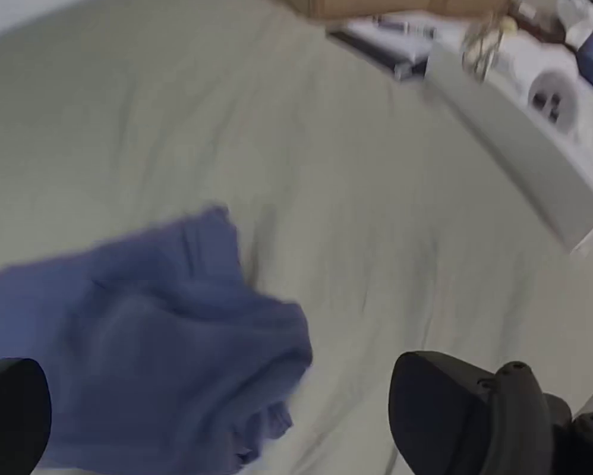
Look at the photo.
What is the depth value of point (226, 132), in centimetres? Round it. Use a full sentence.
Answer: The distance from the camera to point (226, 132) is 32 cm.
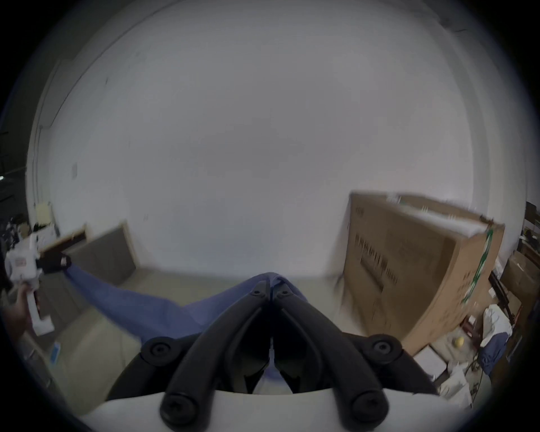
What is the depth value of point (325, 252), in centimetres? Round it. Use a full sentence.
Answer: The distance from the camera to point (325, 252) is 84 cm.
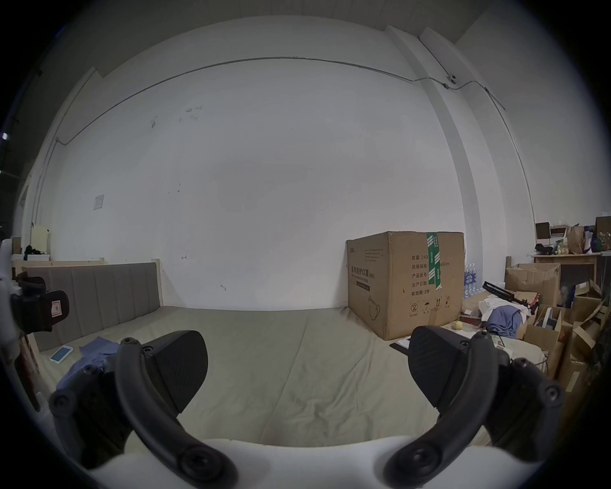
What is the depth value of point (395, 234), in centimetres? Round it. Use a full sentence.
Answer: The distance from the camera to point (395, 234) is 73 cm.
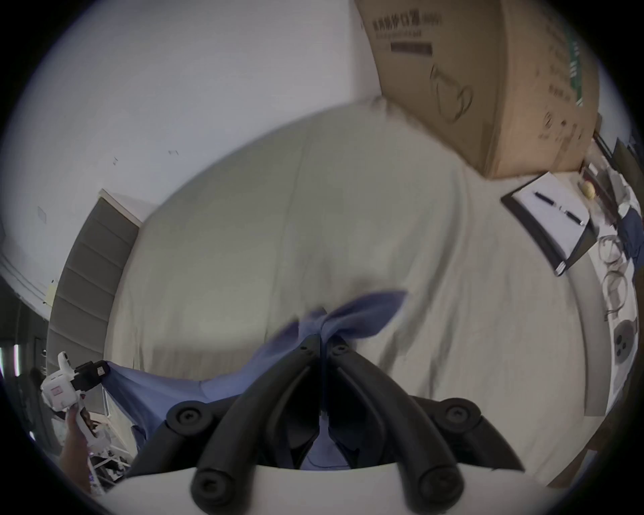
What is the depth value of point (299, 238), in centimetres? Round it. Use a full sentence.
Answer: The distance from the camera to point (299, 238) is 30 cm.
